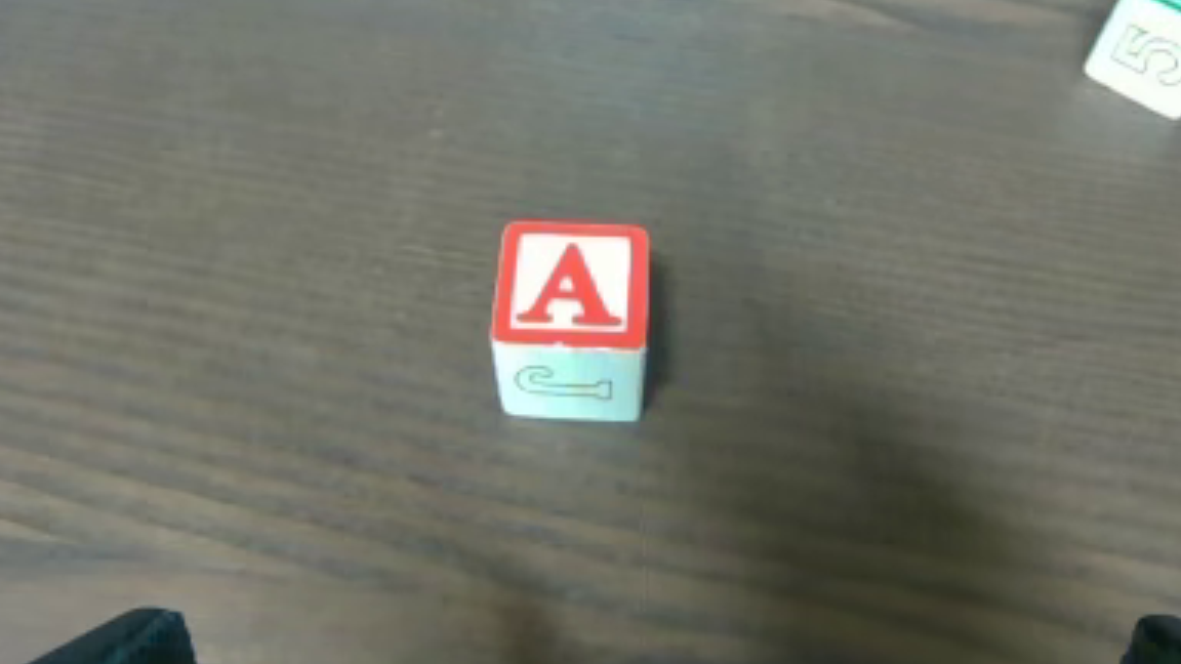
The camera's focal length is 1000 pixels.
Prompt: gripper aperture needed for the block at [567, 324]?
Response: about 3.0 cm

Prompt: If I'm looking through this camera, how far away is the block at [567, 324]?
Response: about 19.3 cm

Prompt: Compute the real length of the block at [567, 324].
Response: about 4.2 cm

